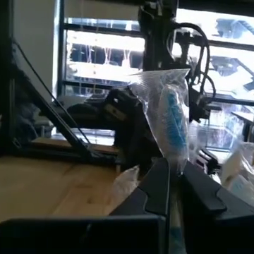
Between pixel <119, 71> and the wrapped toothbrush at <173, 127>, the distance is 11.3 ft.
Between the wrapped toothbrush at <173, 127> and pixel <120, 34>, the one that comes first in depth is the wrapped toothbrush at <173, 127>.
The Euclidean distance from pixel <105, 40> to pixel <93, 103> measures 8.8 ft.
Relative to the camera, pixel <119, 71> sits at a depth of 11.2 ft.
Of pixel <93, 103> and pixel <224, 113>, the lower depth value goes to pixel <93, 103>.
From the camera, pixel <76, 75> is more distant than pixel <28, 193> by 10.3 ft.
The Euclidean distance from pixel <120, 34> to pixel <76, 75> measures 3.0 ft.
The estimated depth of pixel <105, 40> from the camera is 11.1 ft.
